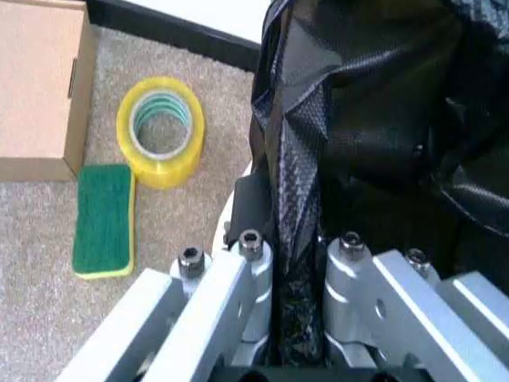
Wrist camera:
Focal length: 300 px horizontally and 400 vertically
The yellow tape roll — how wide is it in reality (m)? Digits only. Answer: 0.119
